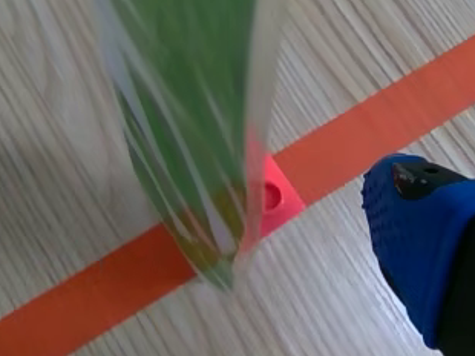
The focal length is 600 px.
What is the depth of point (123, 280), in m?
0.185
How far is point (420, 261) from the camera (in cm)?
10.6
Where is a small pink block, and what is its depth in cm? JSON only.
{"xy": [281, 201], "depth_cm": 19.2}
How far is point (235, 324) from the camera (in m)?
0.183
